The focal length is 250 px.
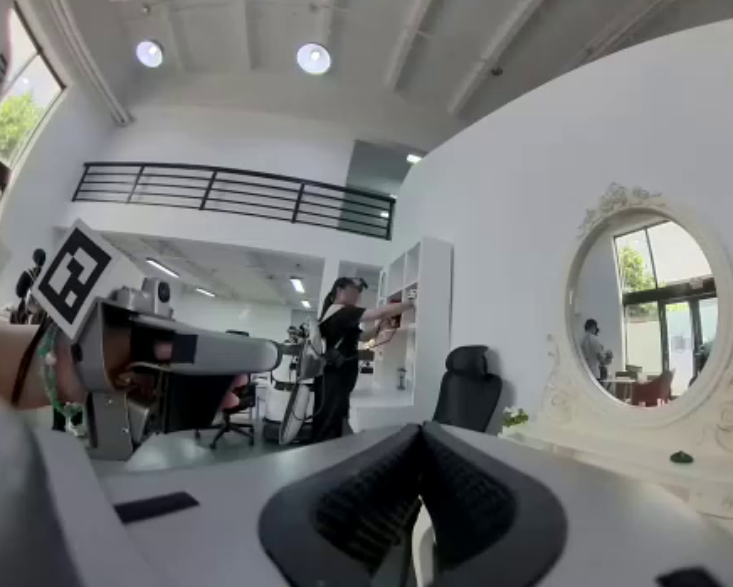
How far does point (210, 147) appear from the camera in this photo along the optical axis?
390.8 centimetres

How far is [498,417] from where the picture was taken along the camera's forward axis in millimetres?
985

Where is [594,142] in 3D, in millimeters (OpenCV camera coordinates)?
(829, -601, 630)

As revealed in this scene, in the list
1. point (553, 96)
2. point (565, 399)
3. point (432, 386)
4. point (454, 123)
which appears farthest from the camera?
point (454, 123)

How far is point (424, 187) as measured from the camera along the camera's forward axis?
2694mm

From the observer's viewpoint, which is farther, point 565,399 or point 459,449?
point 565,399

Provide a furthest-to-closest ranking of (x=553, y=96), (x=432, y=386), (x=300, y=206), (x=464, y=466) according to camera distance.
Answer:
(x=300, y=206)
(x=432, y=386)
(x=553, y=96)
(x=464, y=466)

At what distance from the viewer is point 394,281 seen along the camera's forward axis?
2.187 meters

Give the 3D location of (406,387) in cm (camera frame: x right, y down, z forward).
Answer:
(31.3, 80.0, 205.4)

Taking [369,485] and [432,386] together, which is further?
[432,386]

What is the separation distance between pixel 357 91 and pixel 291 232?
3430 mm

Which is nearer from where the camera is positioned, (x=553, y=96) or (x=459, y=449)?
(x=459, y=449)

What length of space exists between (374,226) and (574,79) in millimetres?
3387

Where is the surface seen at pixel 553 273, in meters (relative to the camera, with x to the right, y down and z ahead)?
(0.740, -0.085, 0.830)

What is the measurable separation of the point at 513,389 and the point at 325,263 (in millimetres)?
3170

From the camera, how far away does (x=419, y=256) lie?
172.3cm

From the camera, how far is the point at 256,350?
171 mm

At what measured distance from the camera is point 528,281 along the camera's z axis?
0.971 m

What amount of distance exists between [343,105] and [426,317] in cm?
493.6

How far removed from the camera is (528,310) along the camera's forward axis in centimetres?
94.9

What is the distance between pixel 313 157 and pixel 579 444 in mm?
5097

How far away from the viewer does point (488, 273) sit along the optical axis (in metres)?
1.282

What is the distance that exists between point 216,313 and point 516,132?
6935 mm
